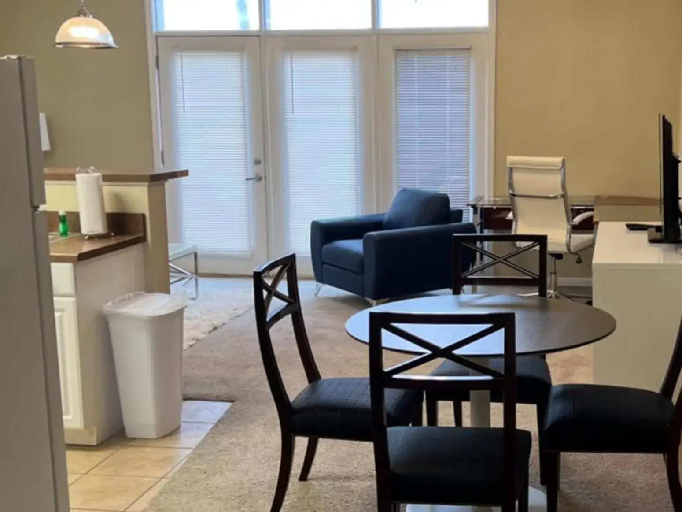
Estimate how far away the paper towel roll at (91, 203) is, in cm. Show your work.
Opposite edges: (87, 170), (95, 237)
Real span ≈ 31.7 cm
Span in the image = √((95 − 87)² + (237 − 170)²) = 67 px
Focal length ≈ 880 px
Depth = focal length × real span ÷ span in the image = 880 × 31.7 ÷ 67 = 416.4 cm
